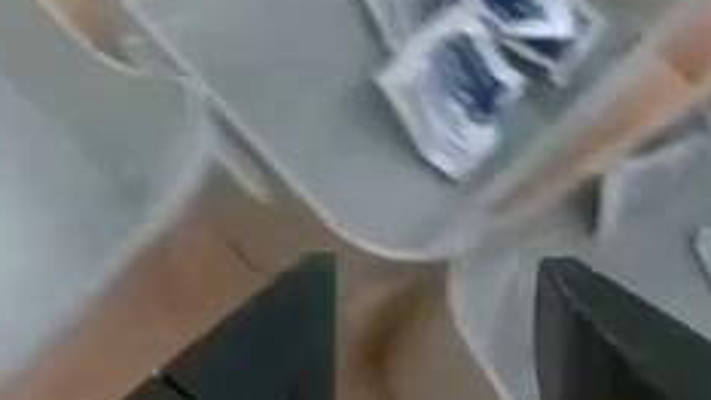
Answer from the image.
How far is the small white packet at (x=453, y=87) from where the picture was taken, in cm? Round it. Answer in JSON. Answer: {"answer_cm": 34}
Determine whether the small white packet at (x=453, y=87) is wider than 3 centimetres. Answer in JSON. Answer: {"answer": true}
